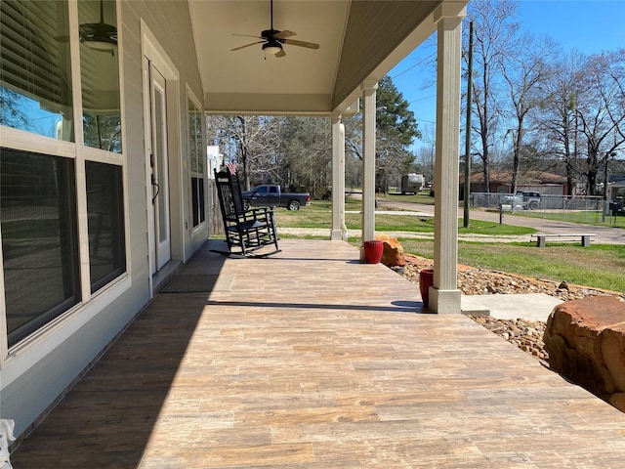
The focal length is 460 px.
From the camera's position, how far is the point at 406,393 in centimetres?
207

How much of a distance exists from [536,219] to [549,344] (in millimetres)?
18441

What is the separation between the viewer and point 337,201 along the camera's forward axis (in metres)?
7.90

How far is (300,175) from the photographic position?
26672 millimetres

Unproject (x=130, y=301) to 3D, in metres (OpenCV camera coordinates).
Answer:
(-1.22, 0.45, 3.06)

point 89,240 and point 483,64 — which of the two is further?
point 483,64

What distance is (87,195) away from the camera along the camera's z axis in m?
2.25

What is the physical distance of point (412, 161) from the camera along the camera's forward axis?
102 feet

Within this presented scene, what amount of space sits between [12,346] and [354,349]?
1686 millimetres

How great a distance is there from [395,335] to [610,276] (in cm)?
581

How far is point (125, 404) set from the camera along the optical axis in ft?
6.41

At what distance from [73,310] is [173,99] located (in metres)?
3.45

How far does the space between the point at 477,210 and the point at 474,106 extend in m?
5.35

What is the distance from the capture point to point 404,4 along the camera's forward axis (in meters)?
3.79

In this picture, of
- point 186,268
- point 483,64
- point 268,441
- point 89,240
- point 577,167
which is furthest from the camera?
point 577,167

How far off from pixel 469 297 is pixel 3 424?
399 centimetres

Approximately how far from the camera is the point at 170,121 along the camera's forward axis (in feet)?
16.4

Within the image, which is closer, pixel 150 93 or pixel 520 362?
pixel 520 362

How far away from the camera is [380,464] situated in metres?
1.52

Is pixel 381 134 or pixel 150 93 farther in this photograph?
pixel 381 134

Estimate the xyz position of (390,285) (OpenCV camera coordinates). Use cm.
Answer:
(74, 49, 438)

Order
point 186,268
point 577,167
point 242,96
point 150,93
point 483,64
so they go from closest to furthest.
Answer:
point 150,93
point 186,268
point 242,96
point 483,64
point 577,167

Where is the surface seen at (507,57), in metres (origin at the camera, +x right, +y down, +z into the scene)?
(9.11, -8.29, 21.41)
